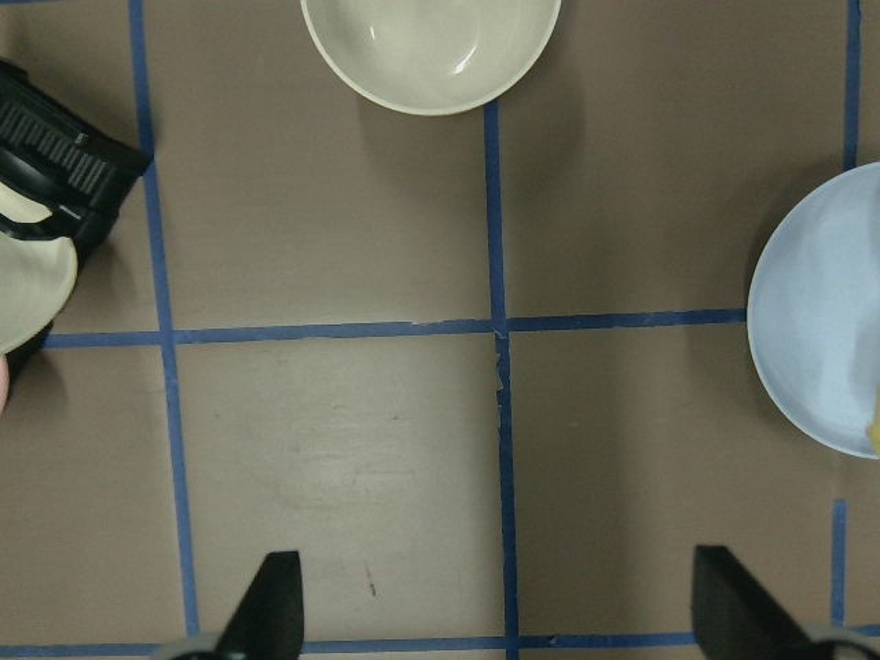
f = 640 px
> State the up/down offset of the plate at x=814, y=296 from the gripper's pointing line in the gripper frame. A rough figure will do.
2 inches up
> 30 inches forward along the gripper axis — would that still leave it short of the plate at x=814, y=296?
No
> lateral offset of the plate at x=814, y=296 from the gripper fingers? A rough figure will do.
11 inches right
